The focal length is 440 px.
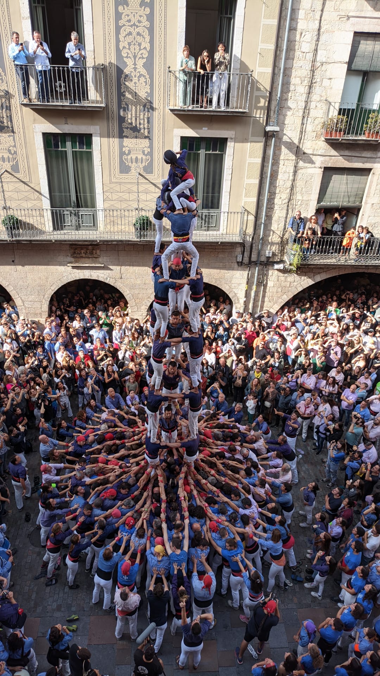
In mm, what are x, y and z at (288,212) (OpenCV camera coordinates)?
(3828, -4883, 17266)

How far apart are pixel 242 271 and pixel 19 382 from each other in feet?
31.6

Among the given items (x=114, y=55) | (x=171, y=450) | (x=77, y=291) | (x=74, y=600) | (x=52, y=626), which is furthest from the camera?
(x=77, y=291)

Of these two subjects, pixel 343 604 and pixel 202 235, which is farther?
pixel 202 235

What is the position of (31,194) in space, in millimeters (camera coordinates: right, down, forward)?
(-5938, -5359, 16578)

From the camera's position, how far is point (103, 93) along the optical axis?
15102mm

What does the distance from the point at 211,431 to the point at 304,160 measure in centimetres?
1101

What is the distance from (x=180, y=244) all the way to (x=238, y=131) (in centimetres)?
992

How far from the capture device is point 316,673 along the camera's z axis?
759 centimetres

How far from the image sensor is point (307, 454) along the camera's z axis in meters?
12.8

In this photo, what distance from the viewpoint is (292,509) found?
9742mm

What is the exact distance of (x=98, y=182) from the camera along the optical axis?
54.1 feet

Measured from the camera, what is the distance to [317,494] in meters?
11.3

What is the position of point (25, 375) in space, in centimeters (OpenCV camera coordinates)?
(-472, 107, 1275)

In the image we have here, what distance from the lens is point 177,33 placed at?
1484 cm

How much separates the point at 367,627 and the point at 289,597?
175 centimetres

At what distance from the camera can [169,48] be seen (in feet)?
49.4

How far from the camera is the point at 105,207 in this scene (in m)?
16.8

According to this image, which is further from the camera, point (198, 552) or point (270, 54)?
point (270, 54)

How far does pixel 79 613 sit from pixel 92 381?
19.7 feet

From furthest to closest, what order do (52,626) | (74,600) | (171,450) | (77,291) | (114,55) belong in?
1. (77,291)
2. (114,55)
3. (171,450)
4. (74,600)
5. (52,626)

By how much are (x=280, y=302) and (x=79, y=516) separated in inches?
493

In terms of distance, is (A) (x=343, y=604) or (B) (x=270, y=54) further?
(B) (x=270, y=54)
